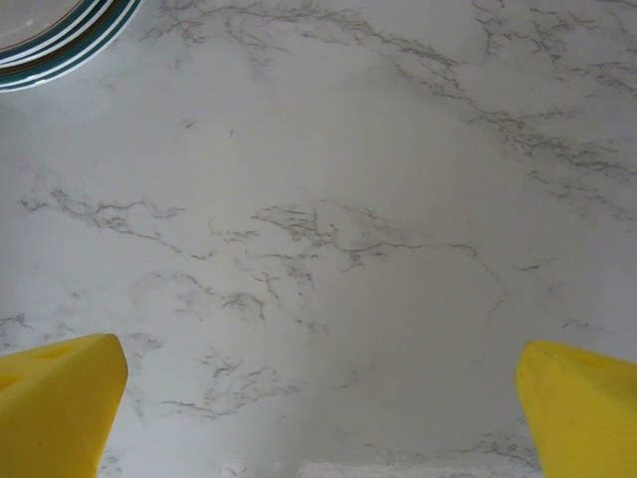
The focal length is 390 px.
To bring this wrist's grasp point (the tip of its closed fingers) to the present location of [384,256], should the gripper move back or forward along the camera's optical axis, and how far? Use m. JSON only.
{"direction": "forward", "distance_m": 0.134}

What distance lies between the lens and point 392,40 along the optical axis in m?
0.23

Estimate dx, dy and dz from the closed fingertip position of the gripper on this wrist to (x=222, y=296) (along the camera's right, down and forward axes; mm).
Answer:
(-57, 5, 134)

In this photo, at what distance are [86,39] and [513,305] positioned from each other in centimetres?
27.5

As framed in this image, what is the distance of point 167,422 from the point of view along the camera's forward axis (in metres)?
0.23

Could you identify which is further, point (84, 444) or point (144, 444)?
point (144, 444)

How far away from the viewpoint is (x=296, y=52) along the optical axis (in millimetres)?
229

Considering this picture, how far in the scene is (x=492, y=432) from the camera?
0.23 meters

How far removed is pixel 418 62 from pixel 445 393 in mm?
196

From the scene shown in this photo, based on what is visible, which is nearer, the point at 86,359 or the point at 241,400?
the point at 86,359

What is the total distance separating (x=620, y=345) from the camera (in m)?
0.23

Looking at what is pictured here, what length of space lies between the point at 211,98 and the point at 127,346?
155 millimetres

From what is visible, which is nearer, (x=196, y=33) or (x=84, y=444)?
(x=84, y=444)

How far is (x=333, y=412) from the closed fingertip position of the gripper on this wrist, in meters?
0.15

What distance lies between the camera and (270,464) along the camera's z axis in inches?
9.04

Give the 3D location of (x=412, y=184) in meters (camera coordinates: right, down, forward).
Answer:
(0.056, -0.031, 0.229)

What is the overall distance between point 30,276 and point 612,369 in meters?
0.28

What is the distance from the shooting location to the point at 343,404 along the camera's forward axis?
0.23m

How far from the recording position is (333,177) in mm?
229

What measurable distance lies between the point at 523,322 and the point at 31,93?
0.32 m

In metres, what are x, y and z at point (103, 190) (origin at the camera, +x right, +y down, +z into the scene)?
(-0.127, -0.028, 0.230)

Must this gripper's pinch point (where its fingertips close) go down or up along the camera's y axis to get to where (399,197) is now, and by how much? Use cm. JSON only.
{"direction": "up", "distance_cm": 5.3}

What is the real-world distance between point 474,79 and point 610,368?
197 millimetres

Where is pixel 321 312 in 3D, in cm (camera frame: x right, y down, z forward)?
(0.3, 4.4, 22.9)

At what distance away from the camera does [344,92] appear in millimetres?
229
